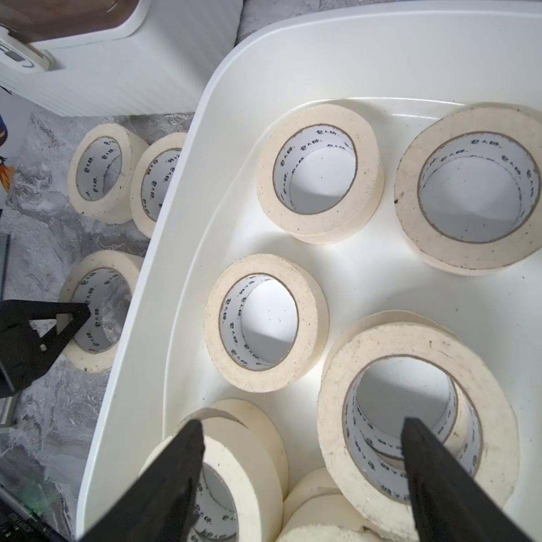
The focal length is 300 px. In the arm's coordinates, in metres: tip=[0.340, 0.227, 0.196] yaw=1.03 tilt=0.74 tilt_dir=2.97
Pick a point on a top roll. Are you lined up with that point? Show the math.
Top roll: at (92, 202)
Where the gripper would land if it went straight down: (373, 372)
Offset right in the picture ≈ -0.330 m
Offset up in the picture ≈ 0.179 m
Picture right, in the arm's axes = (cos(yaw), sin(yaw)) = (cos(1.03), sin(1.03)) = (0.515, 0.857)
Picture up, in the arm's axes = (-sin(yaw), cos(yaw)) = (-0.857, 0.515)
Move = offset right × picture right + offset up × picture up = -0.330 × (0.515, 0.857) + 0.179 × (-0.857, 0.515) = (-0.323, -0.191) m
New position = tip + move = (0.340, 0.227) + (-0.323, -0.191) = (0.017, 0.036) m
Distance to move = √((-0.323)² + (-0.191)²) = 0.375 m
Lined up (within 0.02 m)? 0.375 ≥ 0.02, so no
